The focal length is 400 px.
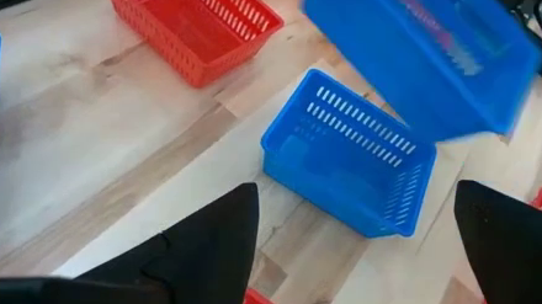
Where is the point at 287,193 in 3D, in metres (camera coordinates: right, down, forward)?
(0.017, 0.040, 0.386)

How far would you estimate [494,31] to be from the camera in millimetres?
284

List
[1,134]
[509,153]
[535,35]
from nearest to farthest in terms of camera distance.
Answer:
[1,134], [509,153], [535,35]

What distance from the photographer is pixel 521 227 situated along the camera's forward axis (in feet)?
0.23

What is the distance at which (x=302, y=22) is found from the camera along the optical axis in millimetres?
514

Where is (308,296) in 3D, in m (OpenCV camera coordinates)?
(0.033, 0.123, 0.345)

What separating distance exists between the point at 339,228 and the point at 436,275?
113 mm

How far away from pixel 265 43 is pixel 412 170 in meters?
0.23

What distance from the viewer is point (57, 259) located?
30.9 centimetres

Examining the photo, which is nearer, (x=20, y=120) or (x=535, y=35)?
(x=20, y=120)

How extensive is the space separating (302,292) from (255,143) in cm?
14.7

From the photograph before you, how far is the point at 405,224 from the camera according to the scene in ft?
1.13

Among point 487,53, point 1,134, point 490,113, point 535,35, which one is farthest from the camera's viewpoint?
point 535,35

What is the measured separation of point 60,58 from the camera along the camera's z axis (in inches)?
15.24

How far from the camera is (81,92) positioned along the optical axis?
376 mm

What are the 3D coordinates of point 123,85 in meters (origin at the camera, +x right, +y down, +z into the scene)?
(-0.137, -0.063, 0.392)

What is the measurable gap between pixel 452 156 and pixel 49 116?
432mm

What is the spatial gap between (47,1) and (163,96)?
0.492ft

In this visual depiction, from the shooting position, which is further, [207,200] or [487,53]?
[207,200]

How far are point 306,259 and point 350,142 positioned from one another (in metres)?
0.14

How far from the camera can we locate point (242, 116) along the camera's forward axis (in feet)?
1.36

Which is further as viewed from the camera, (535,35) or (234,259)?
(535,35)

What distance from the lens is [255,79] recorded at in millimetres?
443
